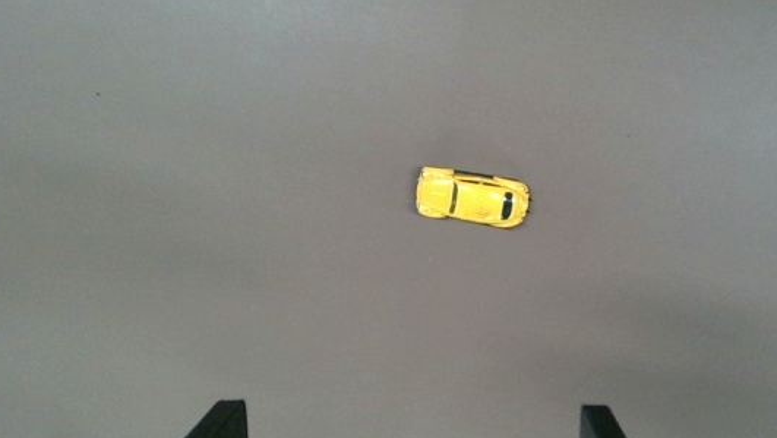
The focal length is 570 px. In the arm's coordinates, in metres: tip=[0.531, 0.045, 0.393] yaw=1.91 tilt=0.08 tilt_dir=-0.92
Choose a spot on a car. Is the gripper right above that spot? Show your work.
Car: pixel (486, 199)
Where the gripper would land: (468, 219)
Gap right in the picture ≈ 0.016 m
Gap up in the picture ≈ 0.019 m
Picture right, in the arm's axes = (cos(yaw), sin(yaw)) = (cos(1.91), sin(1.91)) = (-0.333, 0.943)
Picture up, in the arm's axes = (-sin(yaw), cos(yaw)) = (-0.943, -0.333)
Move = gap right × picture right + gap up × picture up = 0.016 × (-0.333, 0.943) + 0.019 × (-0.943, -0.333) = (-0.023, 0.009) m
Goal = tip + move = (0.531, 0.045) + (-0.023, 0.009) = (0.508, 0.054) m
Distance to move = √((-0.023)² + 0.009²) = 0.025 m
Lined up (within 0.02 m)? 0.025 ≥ 0.02, so no
